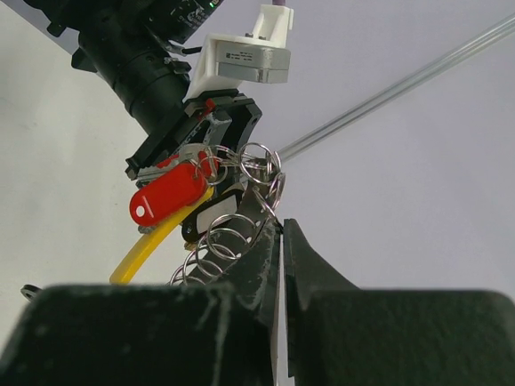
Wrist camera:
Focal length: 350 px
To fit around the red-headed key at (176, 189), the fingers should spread 21 millimetres.
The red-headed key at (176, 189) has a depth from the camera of 197 millimetres.
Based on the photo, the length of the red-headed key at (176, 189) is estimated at 48 millimetres.
